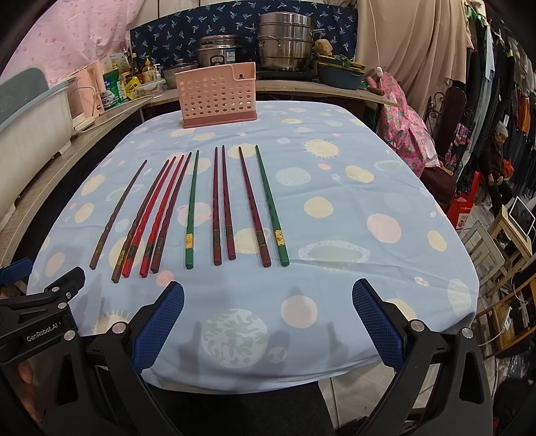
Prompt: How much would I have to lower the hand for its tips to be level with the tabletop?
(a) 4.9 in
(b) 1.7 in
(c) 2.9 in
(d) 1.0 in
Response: (b) 1.7 in

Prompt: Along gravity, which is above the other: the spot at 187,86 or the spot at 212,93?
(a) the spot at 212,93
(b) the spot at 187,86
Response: (b) the spot at 187,86

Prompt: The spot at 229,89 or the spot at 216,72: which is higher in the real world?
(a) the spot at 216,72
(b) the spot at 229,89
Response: (a) the spot at 216,72

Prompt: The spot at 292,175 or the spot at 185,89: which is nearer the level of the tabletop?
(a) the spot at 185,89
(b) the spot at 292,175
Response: (b) the spot at 292,175

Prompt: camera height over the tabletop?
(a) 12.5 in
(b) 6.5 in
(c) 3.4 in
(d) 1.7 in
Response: (b) 6.5 in

